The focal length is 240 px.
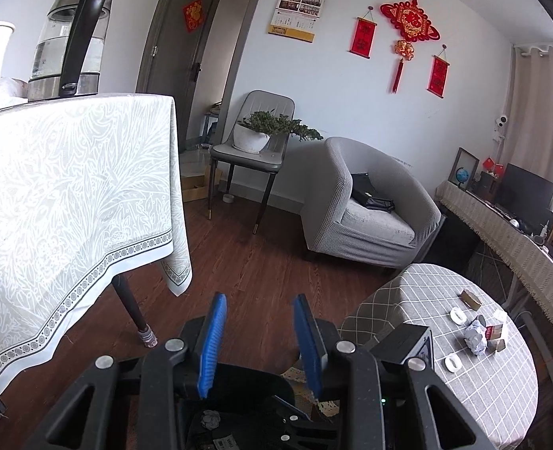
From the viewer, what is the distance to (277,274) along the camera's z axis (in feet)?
3.856

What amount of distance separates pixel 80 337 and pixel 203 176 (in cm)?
147.1

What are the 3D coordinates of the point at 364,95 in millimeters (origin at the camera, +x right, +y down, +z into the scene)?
(622, -901, 1439)

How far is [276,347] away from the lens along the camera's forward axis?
2.621 ft

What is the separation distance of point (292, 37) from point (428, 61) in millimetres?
1008

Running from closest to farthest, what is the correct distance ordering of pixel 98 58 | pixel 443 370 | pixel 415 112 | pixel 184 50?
1. pixel 443 370
2. pixel 98 58
3. pixel 415 112
4. pixel 184 50

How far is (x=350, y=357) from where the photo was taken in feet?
0.234

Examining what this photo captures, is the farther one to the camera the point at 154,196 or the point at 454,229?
the point at 454,229

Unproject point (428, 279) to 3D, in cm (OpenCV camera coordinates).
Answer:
(33.8, 11.4, 45.2)

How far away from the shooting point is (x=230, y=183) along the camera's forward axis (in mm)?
1835

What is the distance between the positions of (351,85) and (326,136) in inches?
16.50

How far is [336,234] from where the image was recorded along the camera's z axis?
1181 millimetres

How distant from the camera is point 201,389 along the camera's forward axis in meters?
0.066

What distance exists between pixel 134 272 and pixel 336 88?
162.4 cm

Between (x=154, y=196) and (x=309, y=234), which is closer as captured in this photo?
(x=154, y=196)

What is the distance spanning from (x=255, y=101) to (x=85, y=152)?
4.931 ft

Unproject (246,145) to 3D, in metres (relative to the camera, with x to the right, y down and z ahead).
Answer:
(-0.171, -0.463, 1.366)

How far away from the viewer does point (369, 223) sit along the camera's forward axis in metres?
1.159

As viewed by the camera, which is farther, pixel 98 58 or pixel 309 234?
pixel 309 234

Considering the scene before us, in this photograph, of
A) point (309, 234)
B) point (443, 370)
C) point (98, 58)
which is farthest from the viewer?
point (309, 234)

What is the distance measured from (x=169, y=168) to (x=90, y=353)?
0.658 meters

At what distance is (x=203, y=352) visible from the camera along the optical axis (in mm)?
76

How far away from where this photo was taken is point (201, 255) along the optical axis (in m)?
1.139
